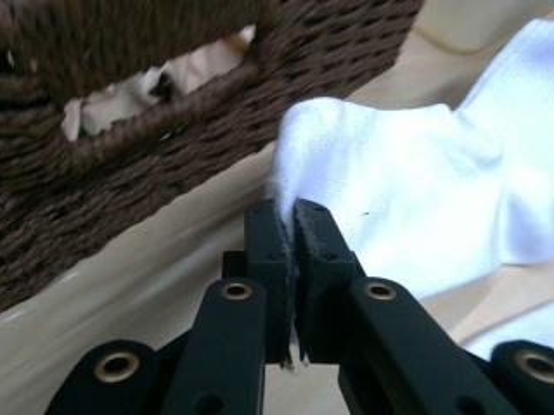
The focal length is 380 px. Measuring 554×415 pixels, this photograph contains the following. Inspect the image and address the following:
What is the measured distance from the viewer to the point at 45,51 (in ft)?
0.26

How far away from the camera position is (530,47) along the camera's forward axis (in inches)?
7.97

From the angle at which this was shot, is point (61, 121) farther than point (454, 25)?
No

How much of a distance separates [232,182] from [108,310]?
0.282 feet

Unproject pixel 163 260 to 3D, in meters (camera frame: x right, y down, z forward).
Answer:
(-0.051, 0.024, 0.166)

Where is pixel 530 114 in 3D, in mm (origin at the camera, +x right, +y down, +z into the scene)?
(133, -49, 206)

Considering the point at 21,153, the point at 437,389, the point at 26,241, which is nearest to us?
the point at 437,389

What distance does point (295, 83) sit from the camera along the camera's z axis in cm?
19.3

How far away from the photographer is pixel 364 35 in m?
0.21

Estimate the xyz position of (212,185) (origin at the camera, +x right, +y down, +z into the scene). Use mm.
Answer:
(-34, -11, 192)

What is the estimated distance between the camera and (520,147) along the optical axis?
20.0 centimetres

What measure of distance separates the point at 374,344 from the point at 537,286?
17.6cm

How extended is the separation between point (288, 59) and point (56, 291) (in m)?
0.14

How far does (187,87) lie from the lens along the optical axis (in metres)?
0.19

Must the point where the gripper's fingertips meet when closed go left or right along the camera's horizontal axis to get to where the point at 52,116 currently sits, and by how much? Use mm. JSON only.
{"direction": "left", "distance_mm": 60}

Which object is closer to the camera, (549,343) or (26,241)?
(26,241)

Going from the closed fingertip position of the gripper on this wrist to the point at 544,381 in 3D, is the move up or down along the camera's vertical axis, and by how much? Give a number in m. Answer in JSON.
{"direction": "down", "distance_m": 0.017}

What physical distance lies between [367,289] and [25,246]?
122 millimetres

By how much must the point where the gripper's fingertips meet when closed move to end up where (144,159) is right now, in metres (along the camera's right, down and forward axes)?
(-0.055, -0.027, 0.034)

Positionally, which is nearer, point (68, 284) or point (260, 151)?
point (68, 284)

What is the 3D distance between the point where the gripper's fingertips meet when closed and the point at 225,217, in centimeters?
7.6

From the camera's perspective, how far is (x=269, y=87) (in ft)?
0.59

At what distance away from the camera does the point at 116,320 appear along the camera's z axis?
0.487 feet

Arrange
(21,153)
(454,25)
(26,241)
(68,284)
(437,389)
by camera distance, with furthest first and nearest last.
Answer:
(454,25) > (68,284) > (26,241) > (21,153) > (437,389)

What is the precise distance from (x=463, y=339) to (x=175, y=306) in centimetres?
12.7

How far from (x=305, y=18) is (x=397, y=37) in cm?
11.4

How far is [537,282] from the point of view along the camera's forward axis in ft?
0.64
